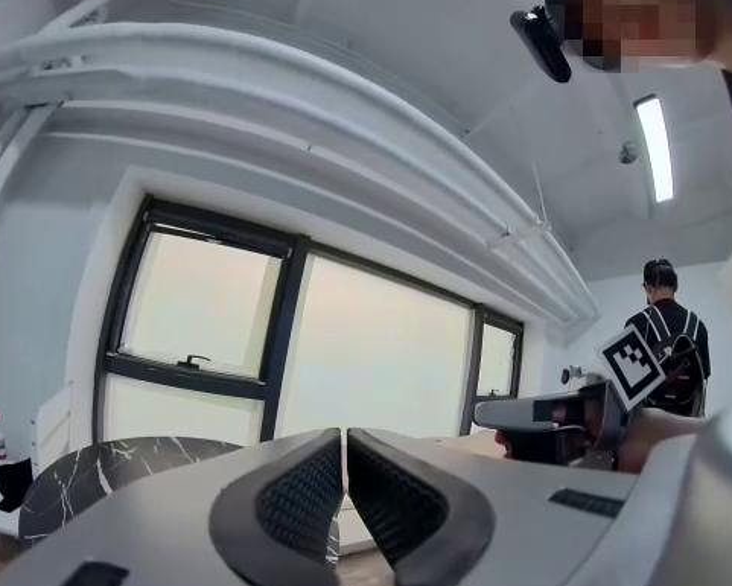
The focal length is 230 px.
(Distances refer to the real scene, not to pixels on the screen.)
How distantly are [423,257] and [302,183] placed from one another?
2.618 ft

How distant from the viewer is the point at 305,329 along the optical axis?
1282 mm

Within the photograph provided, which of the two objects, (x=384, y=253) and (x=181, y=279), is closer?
(x=181, y=279)

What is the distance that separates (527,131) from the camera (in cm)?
152.1

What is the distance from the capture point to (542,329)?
2194mm

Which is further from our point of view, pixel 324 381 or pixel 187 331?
pixel 324 381

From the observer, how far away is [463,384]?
1843 mm

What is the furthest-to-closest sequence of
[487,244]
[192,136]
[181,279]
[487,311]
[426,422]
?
1. [487,311]
2. [426,422]
3. [487,244]
4. [181,279]
5. [192,136]

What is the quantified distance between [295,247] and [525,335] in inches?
100.01

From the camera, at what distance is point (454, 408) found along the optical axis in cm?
175.7

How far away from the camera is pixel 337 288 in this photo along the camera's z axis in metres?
1.431

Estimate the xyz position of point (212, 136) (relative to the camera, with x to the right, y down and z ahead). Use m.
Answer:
(-0.700, -0.765, 0.848)

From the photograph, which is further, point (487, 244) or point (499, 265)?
point (499, 265)

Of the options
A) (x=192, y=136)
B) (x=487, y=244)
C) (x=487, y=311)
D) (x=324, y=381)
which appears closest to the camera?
(x=192, y=136)

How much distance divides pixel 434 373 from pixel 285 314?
1.224 m

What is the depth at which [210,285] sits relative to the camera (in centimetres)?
107.4

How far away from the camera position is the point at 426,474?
62 millimetres

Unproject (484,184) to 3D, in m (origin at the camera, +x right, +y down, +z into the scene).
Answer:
(0.555, -0.508, 0.985)

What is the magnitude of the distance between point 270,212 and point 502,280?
180.1 centimetres

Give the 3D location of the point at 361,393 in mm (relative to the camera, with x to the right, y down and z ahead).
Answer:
(-22, 639, 1374)

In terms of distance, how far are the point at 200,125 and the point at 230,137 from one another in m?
0.155

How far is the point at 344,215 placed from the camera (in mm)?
1154

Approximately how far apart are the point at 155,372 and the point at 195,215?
0.842 meters
